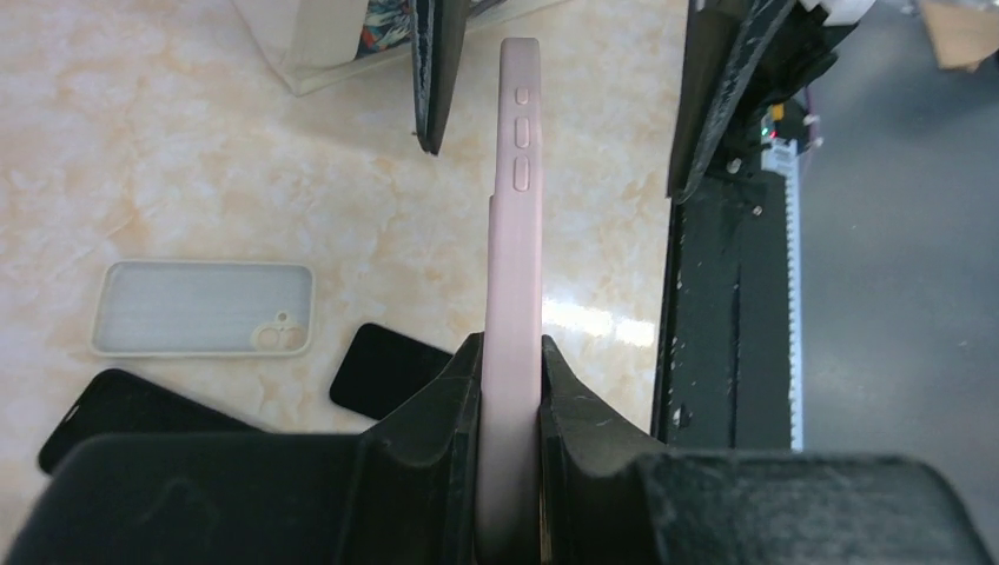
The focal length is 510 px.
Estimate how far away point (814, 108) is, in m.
0.59
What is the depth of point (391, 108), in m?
0.48
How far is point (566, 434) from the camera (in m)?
0.08
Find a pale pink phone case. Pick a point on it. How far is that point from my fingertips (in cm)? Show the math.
Where the fingertips would meet: pixel (507, 349), depth ≈ 14.9 cm
Pale pink phone case: pixel (508, 477), depth ≈ 9.2 cm
Ahead = object depth - fingertip depth = 9.2 - 14.9 = -5.7 cm
Right of the fingertips ≈ 0.0 cm
Down from the fingertips ≈ 1.6 cm
Total distance = √(ahead² + right² + down²) = √((-5.7)² + 0.0² + 1.6²) = 5.9 cm
